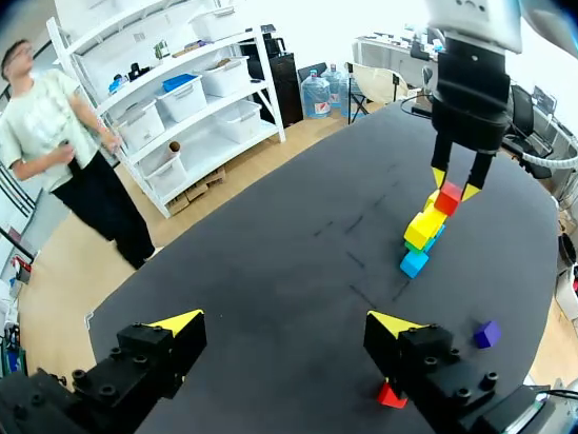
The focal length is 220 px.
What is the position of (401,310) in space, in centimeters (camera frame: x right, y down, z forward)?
(16.1, 12.9, 26.6)

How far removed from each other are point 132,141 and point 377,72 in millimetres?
1604

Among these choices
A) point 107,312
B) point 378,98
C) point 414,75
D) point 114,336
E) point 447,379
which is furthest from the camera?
point 414,75

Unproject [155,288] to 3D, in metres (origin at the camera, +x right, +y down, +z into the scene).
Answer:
(-0.247, 0.127, 0.340)

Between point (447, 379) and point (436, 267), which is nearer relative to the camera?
point (447, 379)

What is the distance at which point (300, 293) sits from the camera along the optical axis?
1.005 ft

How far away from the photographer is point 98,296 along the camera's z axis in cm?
111.9

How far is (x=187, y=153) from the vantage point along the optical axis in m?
1.637

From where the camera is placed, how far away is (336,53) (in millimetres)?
1954

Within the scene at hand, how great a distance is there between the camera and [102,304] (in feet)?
1.067

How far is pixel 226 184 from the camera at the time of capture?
1.564 meters

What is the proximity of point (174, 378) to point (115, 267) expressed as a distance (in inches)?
69.74

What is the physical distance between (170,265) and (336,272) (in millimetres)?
298

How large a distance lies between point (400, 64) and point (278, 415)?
11.108ft

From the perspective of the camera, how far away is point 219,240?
385 mm

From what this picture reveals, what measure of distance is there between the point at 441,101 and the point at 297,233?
292mm

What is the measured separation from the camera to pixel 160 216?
149.3 cm

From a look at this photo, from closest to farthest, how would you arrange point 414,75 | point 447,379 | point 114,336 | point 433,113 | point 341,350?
point 447,379 → point 433,113 → point 341,350 → point 114,336 → point 414,75

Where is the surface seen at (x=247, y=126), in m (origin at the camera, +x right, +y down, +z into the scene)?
(-0.297, -0.668, 1.523)

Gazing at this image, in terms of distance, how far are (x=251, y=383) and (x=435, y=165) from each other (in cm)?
36.8

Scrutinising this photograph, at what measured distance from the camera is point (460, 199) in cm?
22.1

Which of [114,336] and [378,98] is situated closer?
[114,336]

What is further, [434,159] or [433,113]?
[434,159]
